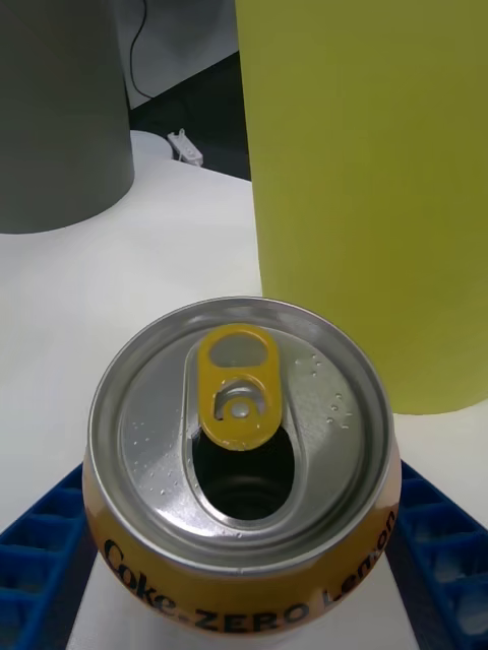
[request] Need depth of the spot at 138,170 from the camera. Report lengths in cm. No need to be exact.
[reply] It's roughly 39 cm from the lens.
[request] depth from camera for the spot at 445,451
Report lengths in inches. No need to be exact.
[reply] 8 in from the camera.
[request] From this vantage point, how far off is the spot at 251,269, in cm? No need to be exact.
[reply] Approximately 29 cm.
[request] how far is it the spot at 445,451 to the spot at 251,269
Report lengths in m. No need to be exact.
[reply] Approximately 0.17 m.
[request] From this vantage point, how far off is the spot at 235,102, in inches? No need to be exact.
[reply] 92 in.
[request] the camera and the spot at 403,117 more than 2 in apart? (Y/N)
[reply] Y.
